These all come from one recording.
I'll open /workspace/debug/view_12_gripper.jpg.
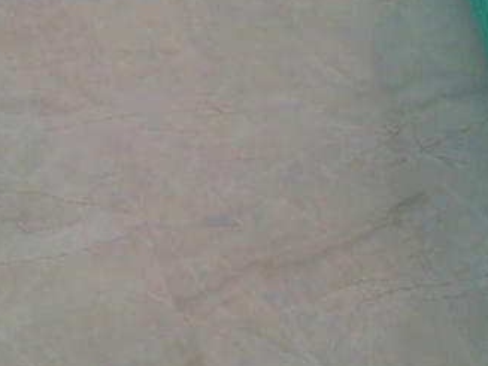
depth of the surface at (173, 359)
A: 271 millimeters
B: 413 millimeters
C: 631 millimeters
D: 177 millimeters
D
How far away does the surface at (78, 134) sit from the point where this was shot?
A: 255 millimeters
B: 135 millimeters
A
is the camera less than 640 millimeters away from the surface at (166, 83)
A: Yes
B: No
A
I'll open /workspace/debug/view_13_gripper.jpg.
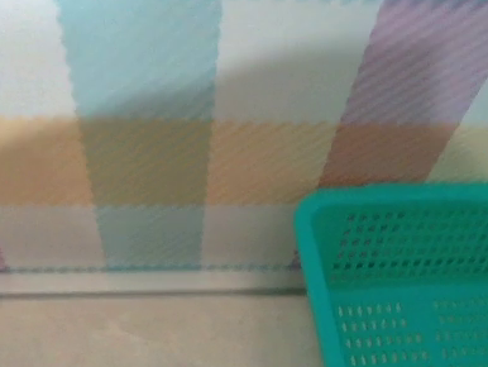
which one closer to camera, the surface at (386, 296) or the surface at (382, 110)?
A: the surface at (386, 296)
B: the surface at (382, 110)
B
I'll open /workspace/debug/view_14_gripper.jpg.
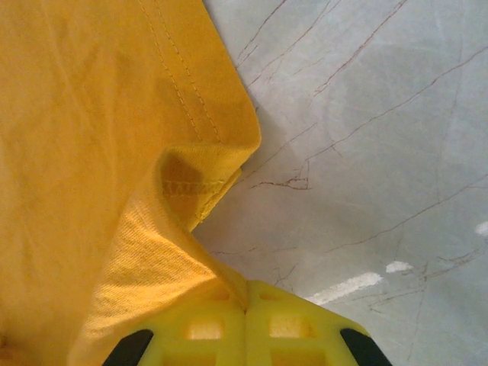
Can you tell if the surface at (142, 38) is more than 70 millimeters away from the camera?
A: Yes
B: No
A
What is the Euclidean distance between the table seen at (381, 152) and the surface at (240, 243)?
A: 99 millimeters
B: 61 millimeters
B
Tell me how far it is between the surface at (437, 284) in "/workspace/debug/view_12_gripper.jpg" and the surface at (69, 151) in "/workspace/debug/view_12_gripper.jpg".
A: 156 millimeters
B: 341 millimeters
A
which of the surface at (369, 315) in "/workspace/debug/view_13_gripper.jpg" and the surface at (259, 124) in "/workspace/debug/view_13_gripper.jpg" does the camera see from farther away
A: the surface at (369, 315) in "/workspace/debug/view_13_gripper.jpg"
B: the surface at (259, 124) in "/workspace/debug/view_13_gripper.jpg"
A
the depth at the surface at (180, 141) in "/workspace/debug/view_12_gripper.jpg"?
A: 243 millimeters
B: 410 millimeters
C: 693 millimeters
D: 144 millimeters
A
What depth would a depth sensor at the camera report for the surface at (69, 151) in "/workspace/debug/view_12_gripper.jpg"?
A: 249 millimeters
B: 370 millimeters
A
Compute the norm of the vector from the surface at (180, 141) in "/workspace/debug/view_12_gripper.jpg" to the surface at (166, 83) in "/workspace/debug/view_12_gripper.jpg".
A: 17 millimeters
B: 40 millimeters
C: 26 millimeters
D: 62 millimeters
B
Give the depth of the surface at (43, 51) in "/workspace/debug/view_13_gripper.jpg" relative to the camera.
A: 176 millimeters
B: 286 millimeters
B
